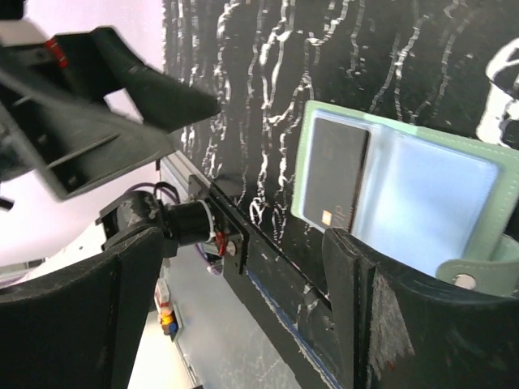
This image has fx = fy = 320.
- camera depth of the dark grey credit card at (339, 143): 9.0 inches.
- true length of the dark grey credit card at (339, 143): 3.3 inches.
